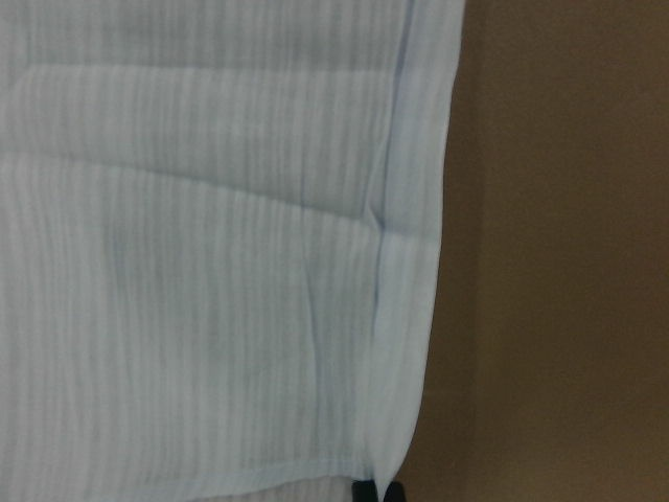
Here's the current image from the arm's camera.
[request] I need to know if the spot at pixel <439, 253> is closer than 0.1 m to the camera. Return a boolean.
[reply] false
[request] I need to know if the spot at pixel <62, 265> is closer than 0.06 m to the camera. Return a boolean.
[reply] false
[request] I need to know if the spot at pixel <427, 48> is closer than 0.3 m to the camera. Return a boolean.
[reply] true
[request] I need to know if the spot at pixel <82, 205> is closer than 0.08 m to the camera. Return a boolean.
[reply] false
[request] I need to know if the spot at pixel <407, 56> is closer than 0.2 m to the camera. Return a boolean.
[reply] true
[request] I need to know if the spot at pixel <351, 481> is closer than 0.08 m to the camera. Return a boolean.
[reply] false
